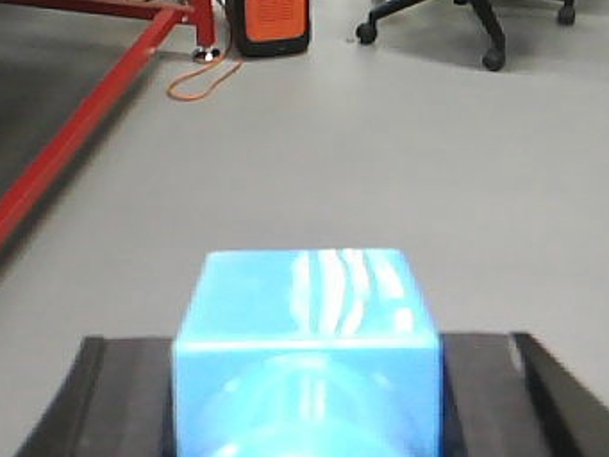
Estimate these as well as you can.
- blue block (x, y): (309, 390)
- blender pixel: can't see any blender
